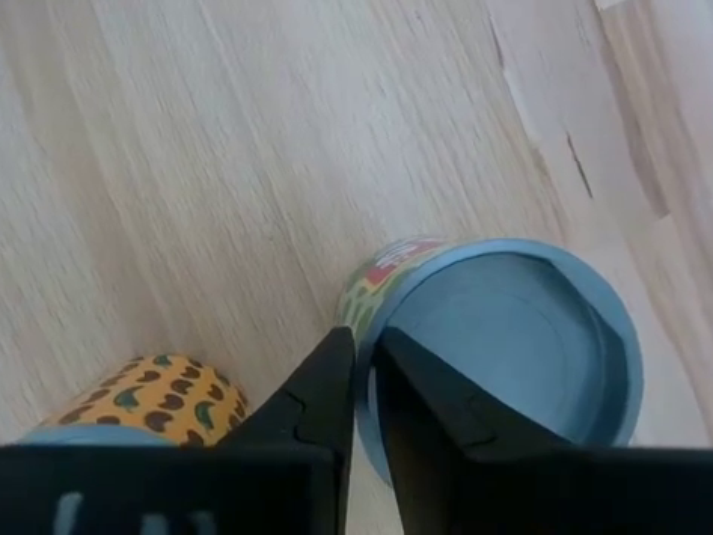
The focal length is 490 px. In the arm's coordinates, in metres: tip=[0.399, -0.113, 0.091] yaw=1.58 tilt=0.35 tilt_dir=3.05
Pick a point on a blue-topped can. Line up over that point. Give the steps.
Blue-topped can: at (511, 347)
Spot straight below the gripper: (346, 322)
Gap right in the picture: about 0.035 m
Gap up in the picture: about 0.001 m
Picture right, in the arm's axes = (cos(yaw), sin(yaw)) = (cos(1.58), sin(1.58)) = (-0.009, 1.000)
Picture up, in the arm's axes = (-sin(yaw), cos(yaw)) = (-1.000, -0.009)
Move = gap right * picture right + gap up * picture up = 0.035 * (-0.009, 1.000) + 0.001 * (-1.000, -0.009) = (-0.001, 0.035) m
Target = tip + move = (0.399, -0.113) + (-0.001, 0.035) = (0.398, -0.078) m
Length of the move = sqrt((-0.001)^2 + 0.035^2) = 0.035 m
Lined up before moving (within 0.02 m)? 0.035 >= 0.02, so no
